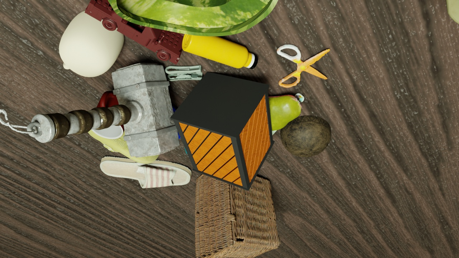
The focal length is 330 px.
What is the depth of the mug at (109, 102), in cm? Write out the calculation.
Edges: (112, 91), (106, 138)
Real span ~ 10.4 cm
Span in pixels = sqrt((112 - 106)**2 + (138 - 91)**2) = 47 px
Distance = focal length * real span / span in pixels = 330 * 10.4 / 47 = 73.0 cm
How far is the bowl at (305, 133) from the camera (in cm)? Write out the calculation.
Edges: (280, 136), (331, 136)
Real span ~ 12.2 cm
Span in pixels = 331 - 280 = 51 px
Distance = focal length * real span / span in pixels = 330 * 12.2 / 51 = 78.9 cm
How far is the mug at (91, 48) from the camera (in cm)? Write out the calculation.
Edges: (63, 33), (114, 63)
Real span ~ 10.8 cm
Span in pixels = sqrt((114 - 63)**2 + (63 - 33)**2) = 59 px
Distance = focal length * real span / span in pixels = 330 * 10.8 / 59 = 60.4 cm
